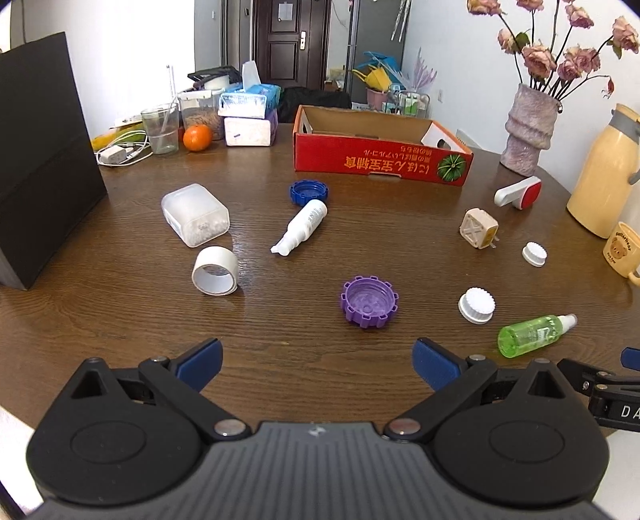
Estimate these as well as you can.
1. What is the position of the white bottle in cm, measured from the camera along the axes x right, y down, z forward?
(-1.8, -5.0, 34.8)
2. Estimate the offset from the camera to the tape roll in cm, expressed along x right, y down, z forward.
(-10.5, 0.8, 29.1)
